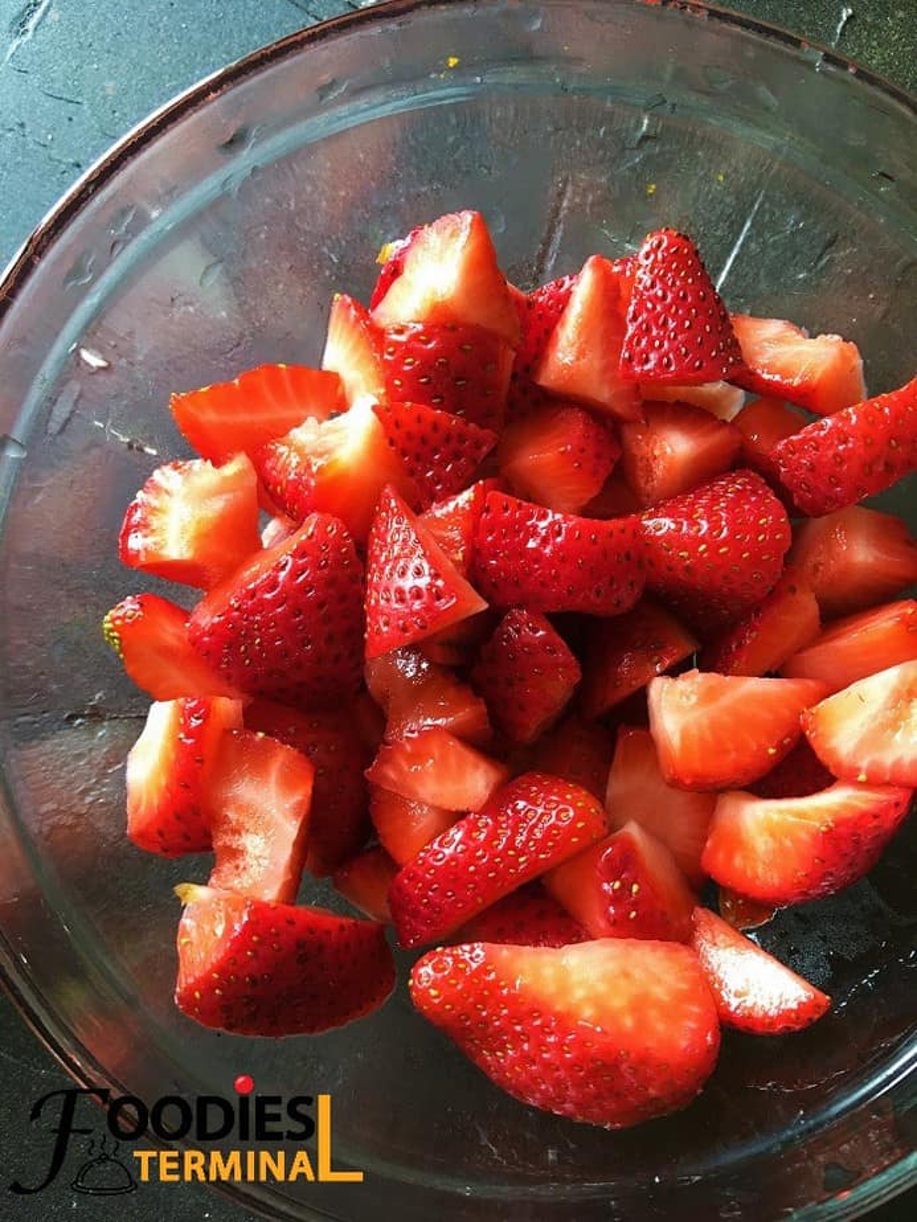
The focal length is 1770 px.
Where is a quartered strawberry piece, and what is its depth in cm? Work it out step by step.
Pixel: (577, 1022)
Endpoints: (410, 991), (717, 1049)
Size in pixels = √((717 - 410)² + (1049 - 991)²) = 312 px
Real size ≈ 4.2 cm
Depth = focal length × real size / size in pixels = 1770 × 4.2 / 312 = 23.8 cm
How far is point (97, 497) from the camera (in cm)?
28.0
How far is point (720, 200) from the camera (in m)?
0.28
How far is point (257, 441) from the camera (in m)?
0.27
